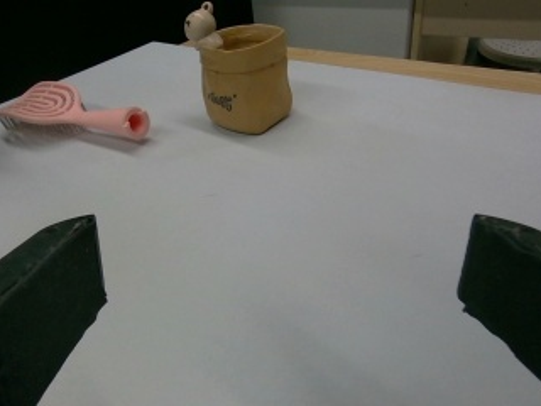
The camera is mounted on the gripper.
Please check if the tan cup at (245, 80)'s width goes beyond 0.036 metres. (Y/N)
Y

